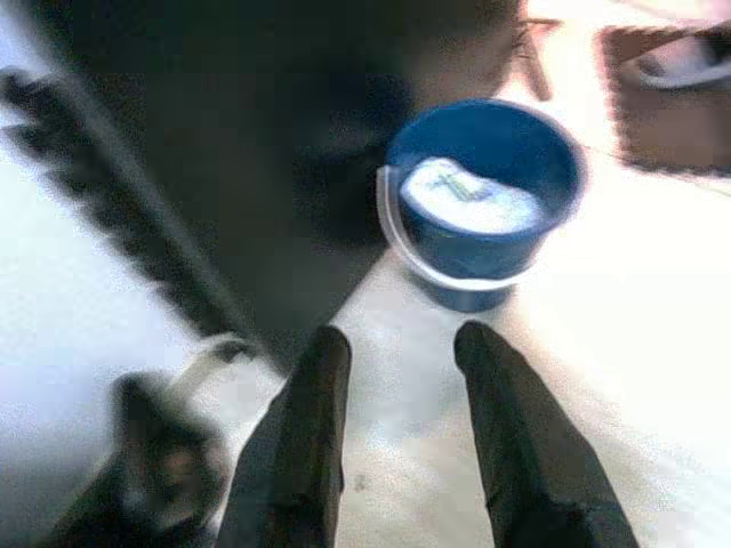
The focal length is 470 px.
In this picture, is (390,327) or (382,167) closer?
(382,167)

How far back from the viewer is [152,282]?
553 mm

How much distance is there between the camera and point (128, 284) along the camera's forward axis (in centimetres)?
57.7

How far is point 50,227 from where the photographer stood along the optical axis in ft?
1.501

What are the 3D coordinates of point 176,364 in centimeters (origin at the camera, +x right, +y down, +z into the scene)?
(-29.8, 14.4, 72.1)

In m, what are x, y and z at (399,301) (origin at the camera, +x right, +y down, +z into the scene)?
(0.059, 0.056, 0.882)

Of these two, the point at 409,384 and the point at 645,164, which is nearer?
the point at 409,384

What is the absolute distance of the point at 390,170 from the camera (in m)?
0.691

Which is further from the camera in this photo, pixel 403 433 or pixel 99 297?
pixel 403 433

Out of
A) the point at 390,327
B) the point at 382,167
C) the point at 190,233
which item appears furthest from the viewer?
the point at 390,327

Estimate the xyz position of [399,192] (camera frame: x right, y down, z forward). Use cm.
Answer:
(4.7, -12.1, 70.3)

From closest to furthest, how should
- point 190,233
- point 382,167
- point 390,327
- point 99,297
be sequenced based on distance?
point 190,233
point 99,297
point 382,167
point 390,327

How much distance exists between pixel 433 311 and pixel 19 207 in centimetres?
63.5

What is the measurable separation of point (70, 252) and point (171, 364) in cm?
27.8

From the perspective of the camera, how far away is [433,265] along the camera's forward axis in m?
0.701

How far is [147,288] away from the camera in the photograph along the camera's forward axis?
1.973 feet

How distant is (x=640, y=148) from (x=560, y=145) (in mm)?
445

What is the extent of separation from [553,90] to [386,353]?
2.730 feet

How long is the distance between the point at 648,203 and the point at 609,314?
292 millimetres

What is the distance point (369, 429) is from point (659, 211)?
2.389 feet

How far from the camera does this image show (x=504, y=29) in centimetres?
91.7

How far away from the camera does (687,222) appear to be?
3.022ft

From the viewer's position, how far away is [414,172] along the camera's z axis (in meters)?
0.759
